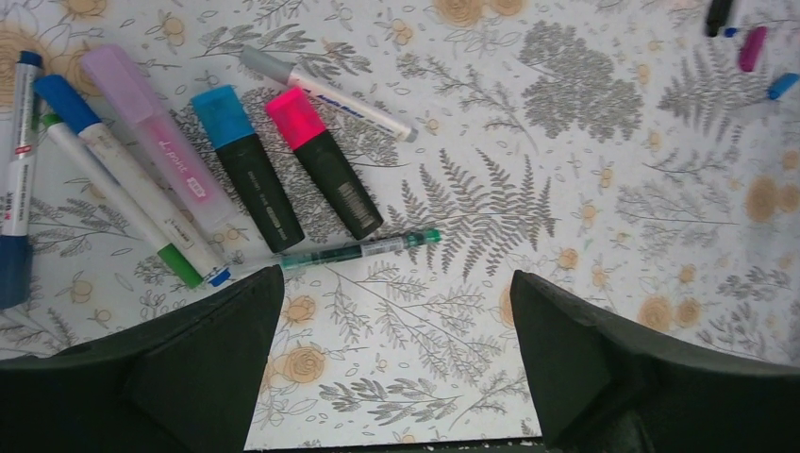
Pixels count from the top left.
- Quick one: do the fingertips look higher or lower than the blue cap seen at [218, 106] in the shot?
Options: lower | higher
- lower
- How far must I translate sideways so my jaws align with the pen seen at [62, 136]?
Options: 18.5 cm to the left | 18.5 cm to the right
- 18.5 cm to the left
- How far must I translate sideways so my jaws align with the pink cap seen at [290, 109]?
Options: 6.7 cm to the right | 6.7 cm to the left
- 6.7 cm to the left
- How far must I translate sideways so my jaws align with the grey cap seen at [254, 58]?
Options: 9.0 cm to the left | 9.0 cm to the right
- 9.0 cm to the left
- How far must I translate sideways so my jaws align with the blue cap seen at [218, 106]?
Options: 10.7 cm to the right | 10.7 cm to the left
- 10.7 cm to the left
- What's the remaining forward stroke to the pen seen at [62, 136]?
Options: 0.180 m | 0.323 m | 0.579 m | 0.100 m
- 0.100 m
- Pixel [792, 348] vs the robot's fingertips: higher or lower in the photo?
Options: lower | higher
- lower
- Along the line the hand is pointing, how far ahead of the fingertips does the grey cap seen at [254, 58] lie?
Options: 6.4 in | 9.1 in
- 6.4 in
